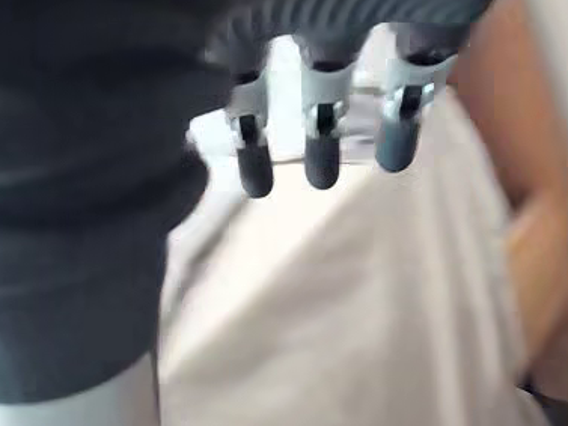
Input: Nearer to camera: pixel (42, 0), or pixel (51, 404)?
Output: Pixel (42, 0)
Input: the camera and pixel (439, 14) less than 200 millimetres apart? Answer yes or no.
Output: Yes
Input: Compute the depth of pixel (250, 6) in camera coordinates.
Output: 68 millimetres
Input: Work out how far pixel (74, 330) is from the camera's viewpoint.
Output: 61 millimetres
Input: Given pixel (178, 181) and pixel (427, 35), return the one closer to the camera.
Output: Pixel (178, 181)
